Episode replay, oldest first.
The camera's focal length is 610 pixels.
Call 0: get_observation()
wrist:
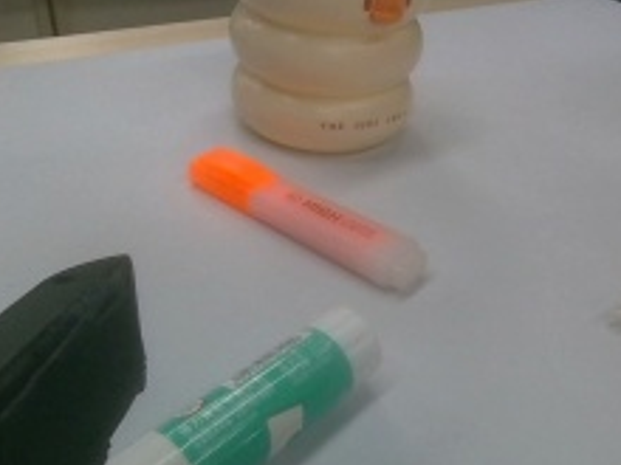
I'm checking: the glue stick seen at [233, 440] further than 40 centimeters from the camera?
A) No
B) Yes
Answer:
A)
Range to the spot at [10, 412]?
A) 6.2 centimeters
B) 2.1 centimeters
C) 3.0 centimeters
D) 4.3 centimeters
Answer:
A)
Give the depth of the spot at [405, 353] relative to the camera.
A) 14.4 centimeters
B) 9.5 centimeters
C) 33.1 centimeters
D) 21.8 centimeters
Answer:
D)
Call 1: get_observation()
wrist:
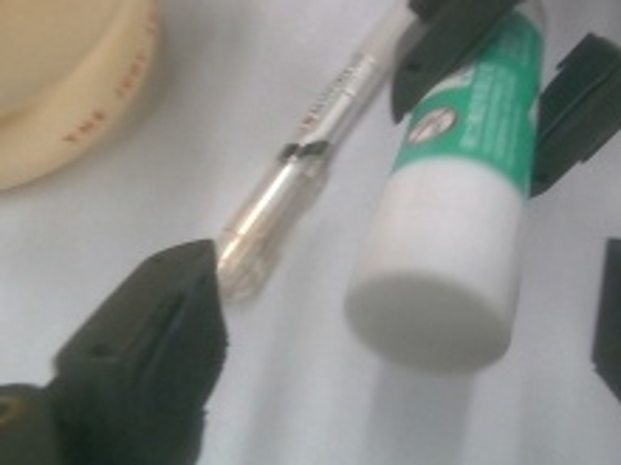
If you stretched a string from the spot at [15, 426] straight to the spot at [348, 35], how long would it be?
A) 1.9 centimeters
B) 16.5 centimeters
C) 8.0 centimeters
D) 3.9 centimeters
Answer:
B)
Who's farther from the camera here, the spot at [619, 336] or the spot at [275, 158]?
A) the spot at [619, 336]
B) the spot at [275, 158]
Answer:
B)
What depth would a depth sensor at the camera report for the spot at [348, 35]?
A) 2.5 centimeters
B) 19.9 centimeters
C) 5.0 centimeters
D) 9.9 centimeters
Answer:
B)
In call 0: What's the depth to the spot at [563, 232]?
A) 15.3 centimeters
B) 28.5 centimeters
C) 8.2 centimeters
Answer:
B)
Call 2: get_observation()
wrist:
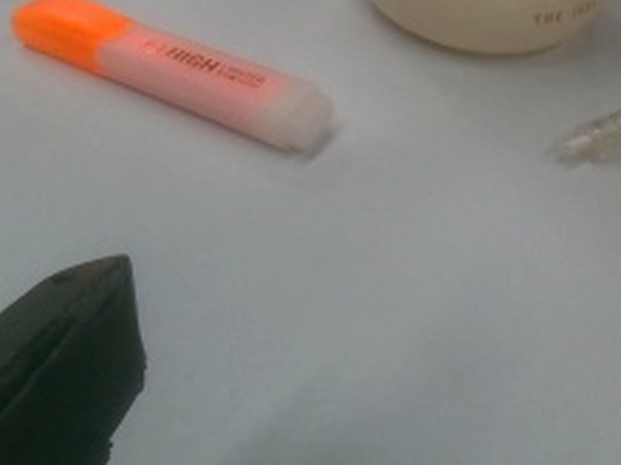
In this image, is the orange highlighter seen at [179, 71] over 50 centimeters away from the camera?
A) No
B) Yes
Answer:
A)
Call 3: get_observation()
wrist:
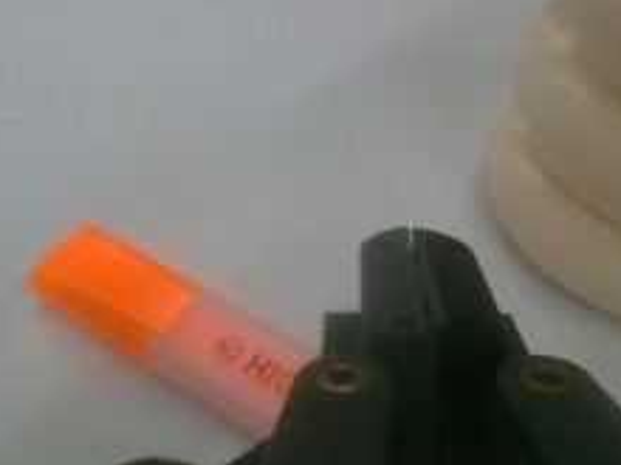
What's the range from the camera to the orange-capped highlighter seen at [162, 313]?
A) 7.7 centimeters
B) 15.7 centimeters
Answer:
B)
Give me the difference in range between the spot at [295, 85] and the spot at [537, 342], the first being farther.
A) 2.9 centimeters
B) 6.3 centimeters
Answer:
B)
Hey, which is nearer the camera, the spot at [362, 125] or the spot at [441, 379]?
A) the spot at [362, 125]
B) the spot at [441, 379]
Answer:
B)
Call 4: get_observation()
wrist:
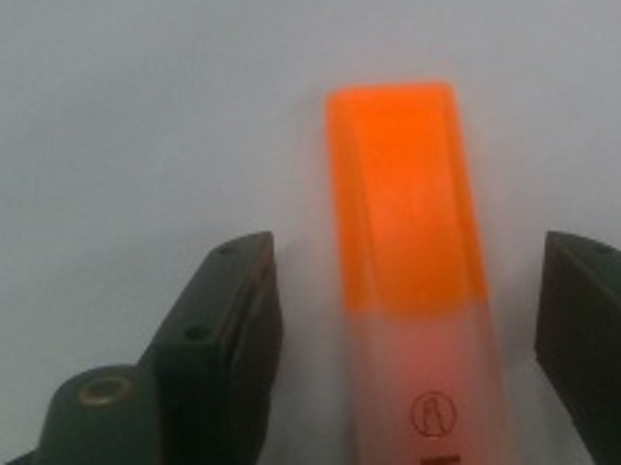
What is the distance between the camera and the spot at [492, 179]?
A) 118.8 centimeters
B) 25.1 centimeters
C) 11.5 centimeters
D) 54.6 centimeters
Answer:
C)
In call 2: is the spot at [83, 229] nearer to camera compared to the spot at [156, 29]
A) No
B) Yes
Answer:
B)
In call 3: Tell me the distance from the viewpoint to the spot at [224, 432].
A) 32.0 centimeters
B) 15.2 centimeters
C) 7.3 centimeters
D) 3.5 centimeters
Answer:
B)
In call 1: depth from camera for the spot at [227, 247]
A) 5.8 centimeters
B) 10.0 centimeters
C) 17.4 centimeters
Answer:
C)
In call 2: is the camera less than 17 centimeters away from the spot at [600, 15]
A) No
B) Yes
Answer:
A)
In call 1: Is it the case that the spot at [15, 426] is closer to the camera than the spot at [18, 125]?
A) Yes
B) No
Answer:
A)
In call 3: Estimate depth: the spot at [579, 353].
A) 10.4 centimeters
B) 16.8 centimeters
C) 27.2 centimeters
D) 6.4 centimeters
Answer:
B)
